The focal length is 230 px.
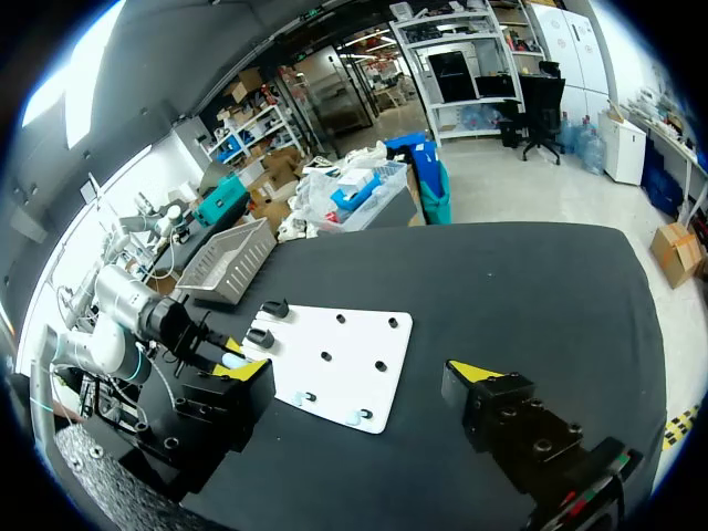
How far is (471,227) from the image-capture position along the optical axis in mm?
369

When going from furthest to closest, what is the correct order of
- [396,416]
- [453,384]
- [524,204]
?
1. [524,204]
2. [396,416]
3. [453,384]

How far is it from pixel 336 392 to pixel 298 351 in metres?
0.097

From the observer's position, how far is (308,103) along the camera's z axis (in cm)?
282.3

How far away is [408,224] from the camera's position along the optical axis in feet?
2.804

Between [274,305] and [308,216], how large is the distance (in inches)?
27.99

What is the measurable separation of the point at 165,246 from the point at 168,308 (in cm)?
308.2

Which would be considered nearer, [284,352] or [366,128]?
[284,352]

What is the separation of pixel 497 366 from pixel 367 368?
0.155 metres

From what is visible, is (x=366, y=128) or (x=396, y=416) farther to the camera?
(x=366, y=128)

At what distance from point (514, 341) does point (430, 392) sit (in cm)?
11.6

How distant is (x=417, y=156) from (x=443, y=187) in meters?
0.241

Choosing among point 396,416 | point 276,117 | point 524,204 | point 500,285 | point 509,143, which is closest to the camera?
point 396,416

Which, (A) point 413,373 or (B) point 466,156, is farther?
(B) point 466,156

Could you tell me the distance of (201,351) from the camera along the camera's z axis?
17.39 inches

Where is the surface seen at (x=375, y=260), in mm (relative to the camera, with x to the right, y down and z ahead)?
(29, -30, 409)

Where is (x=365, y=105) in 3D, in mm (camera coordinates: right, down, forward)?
(147, -3824, 4159)

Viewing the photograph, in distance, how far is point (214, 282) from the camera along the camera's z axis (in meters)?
0.650

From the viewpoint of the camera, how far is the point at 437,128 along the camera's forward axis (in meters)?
2.477

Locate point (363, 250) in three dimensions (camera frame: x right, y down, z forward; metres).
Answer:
(0.008, -0.051, 0.441)

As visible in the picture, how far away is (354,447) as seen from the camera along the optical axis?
0.216 m

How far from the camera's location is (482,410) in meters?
0.064

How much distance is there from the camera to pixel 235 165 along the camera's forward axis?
3637 mm
